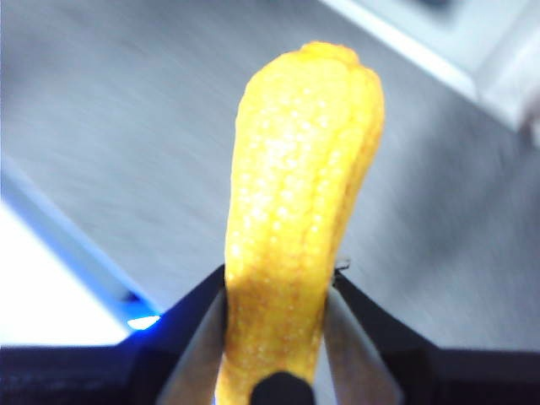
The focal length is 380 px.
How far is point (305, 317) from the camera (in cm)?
10.3
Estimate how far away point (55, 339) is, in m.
0.312
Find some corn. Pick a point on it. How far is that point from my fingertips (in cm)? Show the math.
Where the fingertips would meet: at (276, 274), depth ≈ 13.4 cm
Corn: at (299, 202), depth ≈ 9.2 cm
Forward = object depth - fingertip depth = 9.2 - 13.4 = -4.2 cm
Right of the fingertips ≈ 0.6 cm
Down from the fingertips ≈ -2.5 cm
Total distance = sqrt(forward^2 + right^2 + down^2) = sqrt((-4.2)^2 + 0.6^2 + (-2.5)^2) = 4.9 cm
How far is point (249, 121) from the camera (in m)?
0.093
